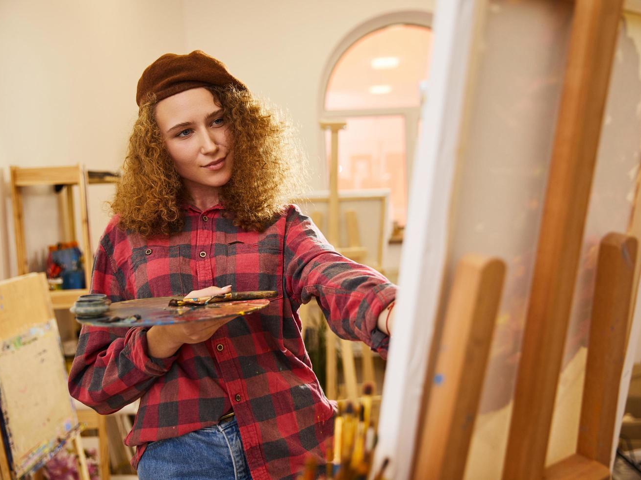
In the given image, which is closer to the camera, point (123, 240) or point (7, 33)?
point (123, 240)

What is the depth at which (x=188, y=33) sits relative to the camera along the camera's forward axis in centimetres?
356

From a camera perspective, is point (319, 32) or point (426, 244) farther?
point (319, 32)

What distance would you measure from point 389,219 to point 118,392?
206 centimetres

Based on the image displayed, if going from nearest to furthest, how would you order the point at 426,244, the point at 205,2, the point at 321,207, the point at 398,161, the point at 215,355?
the point at 426,244, the point at 215,355, the point at 321,207, the point at 205,2, the point at 398,161

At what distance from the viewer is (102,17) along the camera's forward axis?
2.50 metres

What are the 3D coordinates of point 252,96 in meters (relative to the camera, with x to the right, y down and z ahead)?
(-0.15, -0.31, 1.14)

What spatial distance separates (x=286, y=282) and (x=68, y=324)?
1.80 m

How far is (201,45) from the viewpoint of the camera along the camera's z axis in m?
3.67

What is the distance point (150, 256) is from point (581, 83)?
812mm

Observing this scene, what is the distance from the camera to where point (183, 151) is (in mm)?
1021

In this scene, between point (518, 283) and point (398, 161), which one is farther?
point (398, 161)

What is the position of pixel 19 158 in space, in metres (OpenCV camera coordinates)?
(-1.22, -0.33, 2.11)

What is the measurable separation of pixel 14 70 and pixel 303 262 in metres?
1.76

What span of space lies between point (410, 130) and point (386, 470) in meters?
3.81

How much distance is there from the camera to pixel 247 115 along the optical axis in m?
1.09

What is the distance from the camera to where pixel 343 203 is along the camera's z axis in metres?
2.81

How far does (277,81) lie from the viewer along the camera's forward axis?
3850 mm

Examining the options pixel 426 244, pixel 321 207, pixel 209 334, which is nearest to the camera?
pixel 426 244

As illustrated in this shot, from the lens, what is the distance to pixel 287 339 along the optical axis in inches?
41.3

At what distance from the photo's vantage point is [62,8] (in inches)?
90.6

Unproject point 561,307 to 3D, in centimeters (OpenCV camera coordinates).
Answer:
(25, 7, 54)

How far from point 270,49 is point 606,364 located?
3.58m
